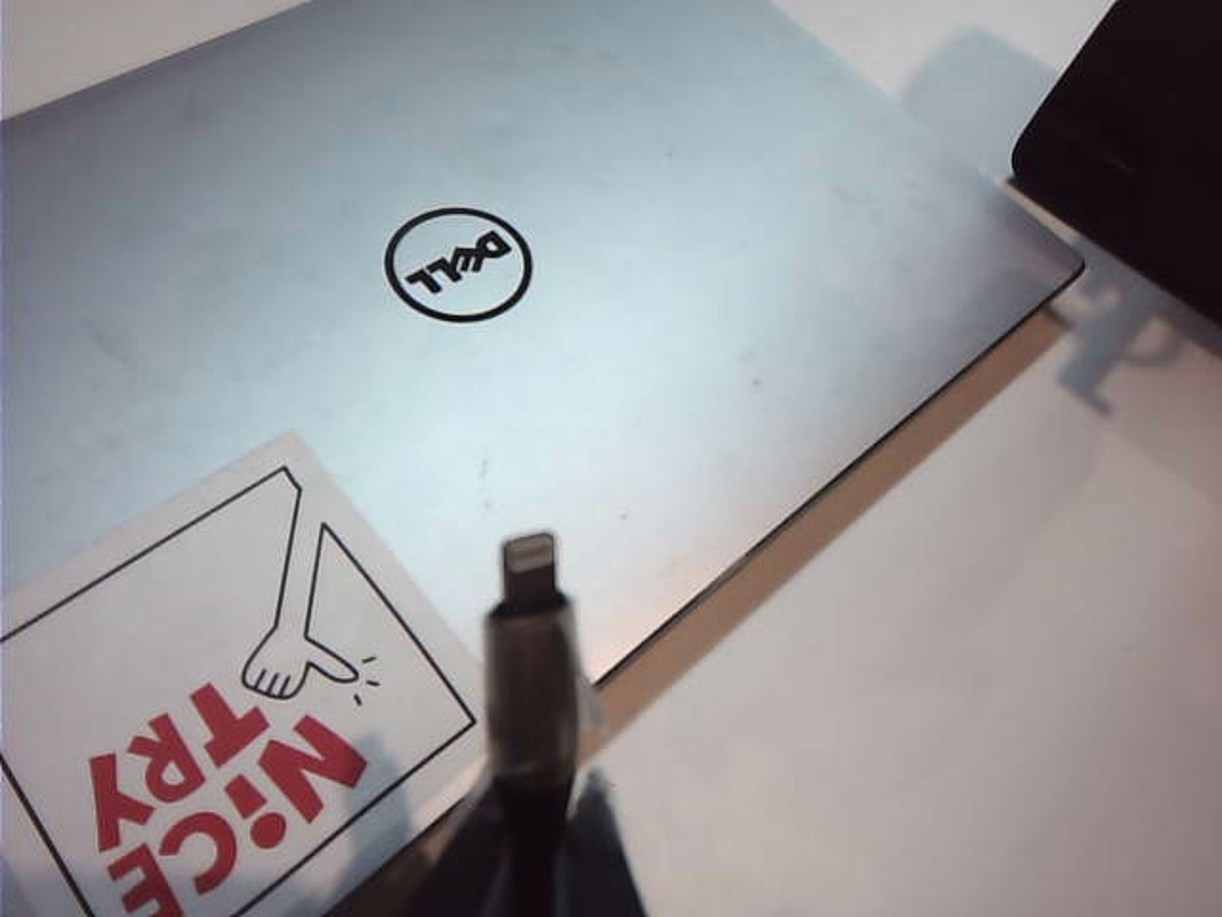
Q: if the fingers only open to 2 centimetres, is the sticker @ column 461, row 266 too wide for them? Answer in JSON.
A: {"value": true}
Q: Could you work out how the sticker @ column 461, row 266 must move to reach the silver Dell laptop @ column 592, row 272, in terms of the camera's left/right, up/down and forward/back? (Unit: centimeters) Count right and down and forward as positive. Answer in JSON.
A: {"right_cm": 3.7, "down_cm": 0.0, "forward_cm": 0.5}
